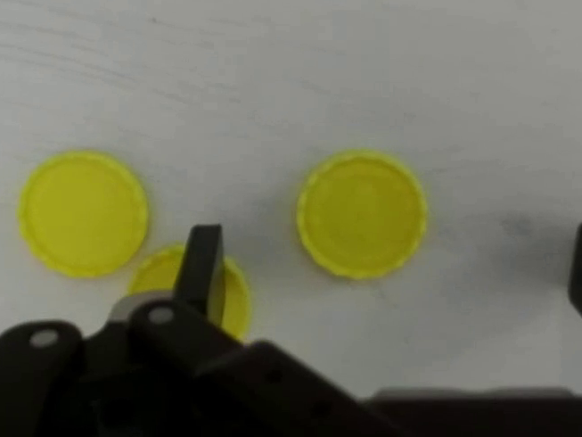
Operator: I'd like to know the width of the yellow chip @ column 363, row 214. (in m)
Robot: 0.032 metres
